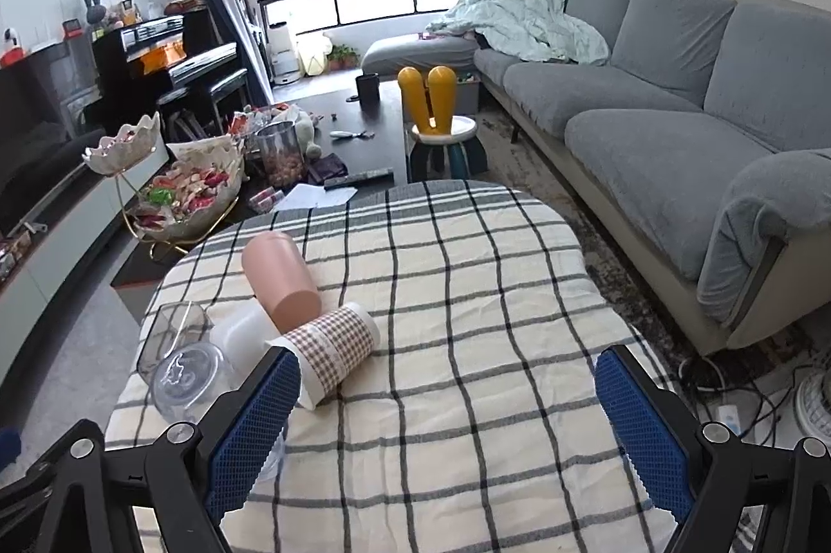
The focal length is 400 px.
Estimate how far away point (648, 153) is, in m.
0.843
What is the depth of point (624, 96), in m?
1.229
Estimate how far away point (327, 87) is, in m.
3.520
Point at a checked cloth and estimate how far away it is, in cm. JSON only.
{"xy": [461, 489], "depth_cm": 25.5}
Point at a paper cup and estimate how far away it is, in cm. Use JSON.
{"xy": [329, 346], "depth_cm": 31.4}
